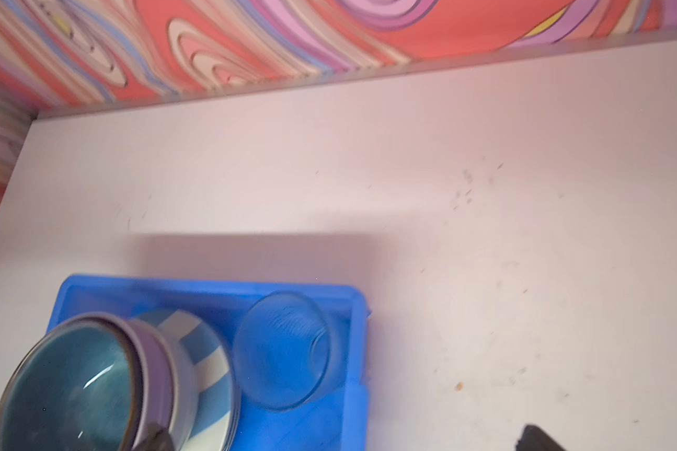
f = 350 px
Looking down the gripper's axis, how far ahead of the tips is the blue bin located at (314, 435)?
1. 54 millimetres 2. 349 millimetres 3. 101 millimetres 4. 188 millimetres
4
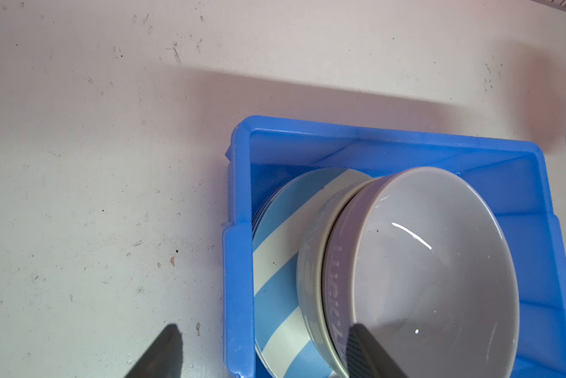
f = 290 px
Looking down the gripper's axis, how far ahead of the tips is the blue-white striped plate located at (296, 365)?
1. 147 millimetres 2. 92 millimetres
2
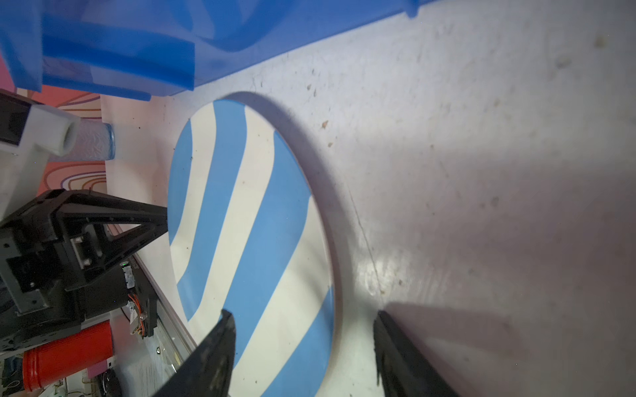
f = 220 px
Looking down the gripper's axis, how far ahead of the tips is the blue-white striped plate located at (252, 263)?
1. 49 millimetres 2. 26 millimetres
1
